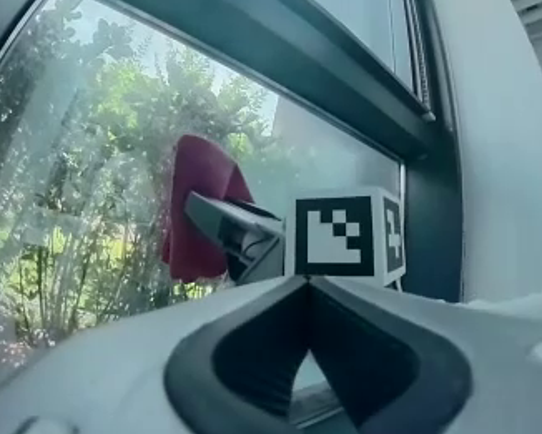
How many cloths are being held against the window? There is one cloth against the window.
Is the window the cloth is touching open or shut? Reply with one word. Shut
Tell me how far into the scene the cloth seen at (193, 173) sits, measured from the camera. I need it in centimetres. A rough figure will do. From the lens, the cloth seen at (193, 173) is about 25 centimeters away.
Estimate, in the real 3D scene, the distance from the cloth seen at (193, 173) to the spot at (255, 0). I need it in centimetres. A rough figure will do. The distance of the cloth seen at (193, 173) from the spot at (255, 0) is about 22 centimeters.
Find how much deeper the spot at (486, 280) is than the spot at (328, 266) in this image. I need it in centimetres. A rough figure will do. The additional distance from the camera to the spot at (486, 280), beyond the spot at (328, 266), is 24 centimeters.
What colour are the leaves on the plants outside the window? The leaves outside are green.
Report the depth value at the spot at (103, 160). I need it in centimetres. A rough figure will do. The range from the camera to the spot at (103, 160) is 27 centimeters.
